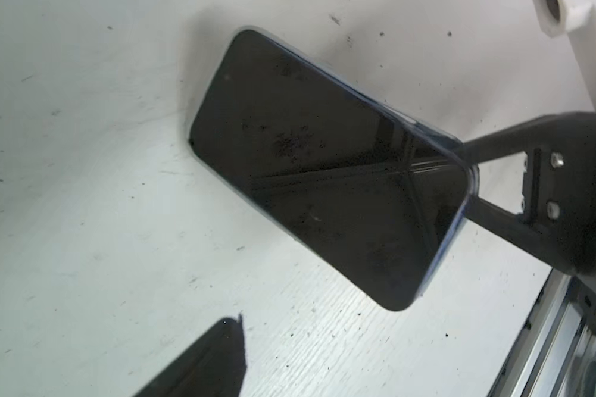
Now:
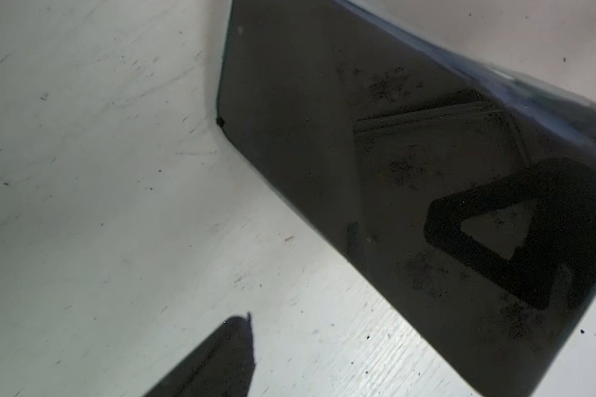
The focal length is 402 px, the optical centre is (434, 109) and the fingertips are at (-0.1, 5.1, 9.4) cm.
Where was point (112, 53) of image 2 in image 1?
[123, 88]
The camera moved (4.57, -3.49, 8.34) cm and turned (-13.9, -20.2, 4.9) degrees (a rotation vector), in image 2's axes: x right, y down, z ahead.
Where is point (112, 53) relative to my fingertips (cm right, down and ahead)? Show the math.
Same point in image 1: (123, 88)
Lens distortion: small
With the camera's turn undone = (123, 88) rotated by (13.9, 20.2, -4.9) degrees = (297, 17)
Disparity in x = 297 - 112 = 185 px
Pixels from centre = 297 - 434 = -137 px
Depth = (focal length * move right - pixels from centre * move ahead) / disparity = (402 * 4.57 - (-137) * 8.34) / 185 = (1837.14 - (-1142.58)) / 185 = 2979.72 / 185 = 16.1 cm
Right of the camera = (x - centre x) * depth / focal length = (112 - 434) * 16.1 / 402 = -12.9 cm
Down from the camera = (y - centre y) * depth / focal length = (53 - 109) * 16.1 / 402 = -2.2 cm
Offset = (right, down, depth) - fingertips = (-12.9, -2.2, 16.1) - (-0.1, 5.1, 9.4) = (-12.8, -7.3, 6.7) cm
If I closed now, would that point be between the fingertips? no
